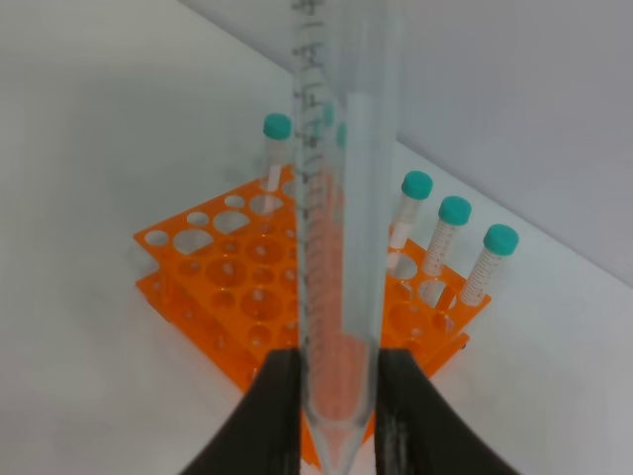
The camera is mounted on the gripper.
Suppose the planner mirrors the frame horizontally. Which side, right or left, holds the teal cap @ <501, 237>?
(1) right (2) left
(2) left

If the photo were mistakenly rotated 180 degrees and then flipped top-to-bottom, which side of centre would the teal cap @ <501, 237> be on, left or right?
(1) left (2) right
(1) left

